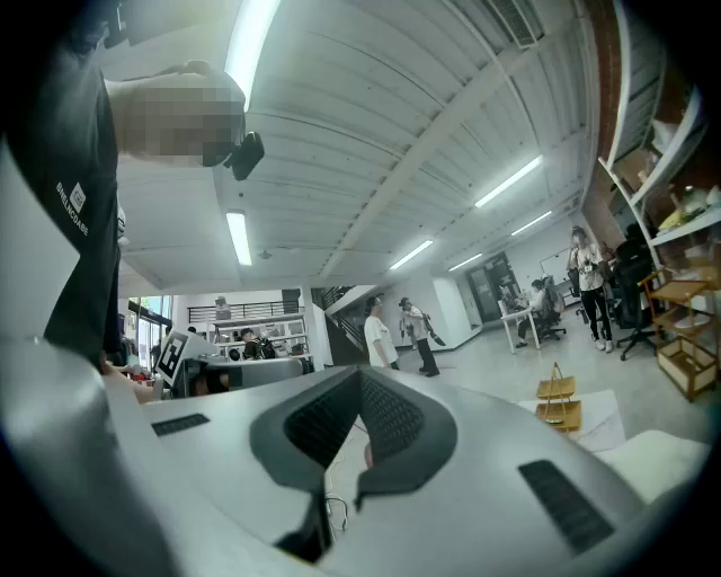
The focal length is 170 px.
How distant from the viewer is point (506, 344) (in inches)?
128.85

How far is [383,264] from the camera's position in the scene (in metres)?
4.763

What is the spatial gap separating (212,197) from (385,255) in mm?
3618

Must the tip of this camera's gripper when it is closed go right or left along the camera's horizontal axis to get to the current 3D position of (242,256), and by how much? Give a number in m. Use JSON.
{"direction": "left", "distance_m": 1.701}

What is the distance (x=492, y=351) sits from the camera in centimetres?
327.3

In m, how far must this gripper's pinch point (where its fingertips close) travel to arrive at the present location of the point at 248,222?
2.647

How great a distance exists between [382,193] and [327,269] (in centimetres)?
233.6

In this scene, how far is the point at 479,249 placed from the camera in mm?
4677

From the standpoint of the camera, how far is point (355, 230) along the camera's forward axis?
107.46 inches

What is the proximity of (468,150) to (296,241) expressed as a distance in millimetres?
2903

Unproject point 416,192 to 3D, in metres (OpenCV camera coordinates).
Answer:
(0.813, -1.388, 2.294)

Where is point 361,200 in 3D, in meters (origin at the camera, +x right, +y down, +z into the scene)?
(-0.011, -1.192, 2.239)

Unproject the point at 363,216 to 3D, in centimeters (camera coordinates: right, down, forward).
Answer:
(2.3, -103.6, 248.1)

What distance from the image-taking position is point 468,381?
2.363 meters

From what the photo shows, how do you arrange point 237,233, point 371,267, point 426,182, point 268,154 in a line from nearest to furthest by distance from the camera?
1. point 268,154
2. point 237,233
3. point 426,182
4. point 371,267

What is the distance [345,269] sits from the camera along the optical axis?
14.661 ft

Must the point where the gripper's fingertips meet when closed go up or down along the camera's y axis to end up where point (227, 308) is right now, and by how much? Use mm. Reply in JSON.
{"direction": "down", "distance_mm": 411}

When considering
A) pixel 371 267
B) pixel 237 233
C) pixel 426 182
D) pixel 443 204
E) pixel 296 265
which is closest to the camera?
pixel 237 233

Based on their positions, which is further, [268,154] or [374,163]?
[374,163]

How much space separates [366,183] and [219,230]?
2133 millimetres

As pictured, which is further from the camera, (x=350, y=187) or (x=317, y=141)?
(x=350, y=187)

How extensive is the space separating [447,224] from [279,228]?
130.98 inches

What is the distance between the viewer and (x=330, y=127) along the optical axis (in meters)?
1.210

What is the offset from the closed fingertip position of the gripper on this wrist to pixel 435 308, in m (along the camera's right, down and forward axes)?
(2.273, 0.664, 4.861)

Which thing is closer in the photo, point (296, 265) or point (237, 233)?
point (237, 233)

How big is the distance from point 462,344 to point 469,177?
4.667 meters

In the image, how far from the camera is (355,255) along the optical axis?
151.37 inches
